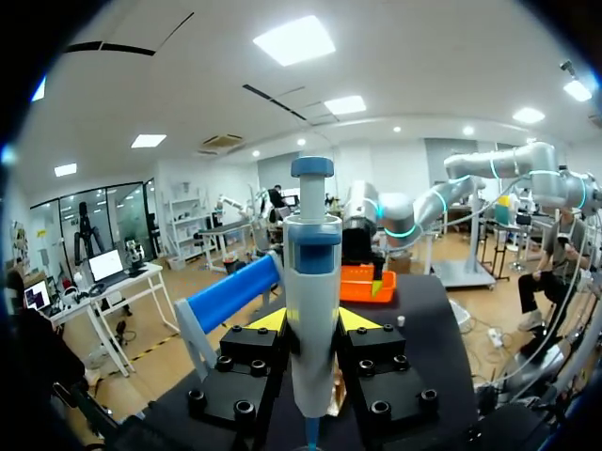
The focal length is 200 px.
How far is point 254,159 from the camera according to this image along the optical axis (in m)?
5.831

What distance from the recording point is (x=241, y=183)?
592.7 cm

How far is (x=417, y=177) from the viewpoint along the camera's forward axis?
4704 mm

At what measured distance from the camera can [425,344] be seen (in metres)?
0.425

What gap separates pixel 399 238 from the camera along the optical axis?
0.561 metres

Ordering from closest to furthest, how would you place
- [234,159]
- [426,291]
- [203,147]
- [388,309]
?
[388,309] < [426,291] < [203,147] < [234,159]

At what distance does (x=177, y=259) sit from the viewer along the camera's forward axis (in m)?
3.605

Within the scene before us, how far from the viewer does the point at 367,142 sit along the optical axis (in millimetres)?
4866

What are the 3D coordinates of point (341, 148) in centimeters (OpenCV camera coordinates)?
(86.1, -241.2, 516.7)

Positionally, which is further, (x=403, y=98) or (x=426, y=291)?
(x=403, y=98)

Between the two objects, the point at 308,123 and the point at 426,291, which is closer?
the point at 426,291

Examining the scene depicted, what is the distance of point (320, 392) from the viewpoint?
0.092 m

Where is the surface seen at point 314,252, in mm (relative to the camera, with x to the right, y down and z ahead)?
(1, 7, 80)

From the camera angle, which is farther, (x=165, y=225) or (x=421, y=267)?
(x=165, y=225)

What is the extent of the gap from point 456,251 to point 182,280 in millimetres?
5100

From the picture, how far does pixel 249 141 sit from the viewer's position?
13.767ft

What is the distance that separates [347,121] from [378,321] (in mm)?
3895

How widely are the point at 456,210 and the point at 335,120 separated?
151.94 inches

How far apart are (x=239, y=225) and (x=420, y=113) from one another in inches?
161.89

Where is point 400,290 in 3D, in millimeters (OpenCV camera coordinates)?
(363, 227, 737)

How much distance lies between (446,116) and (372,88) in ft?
6.152

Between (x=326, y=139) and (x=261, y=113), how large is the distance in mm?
2301

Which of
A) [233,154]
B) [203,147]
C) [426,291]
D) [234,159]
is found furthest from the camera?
[234,159]
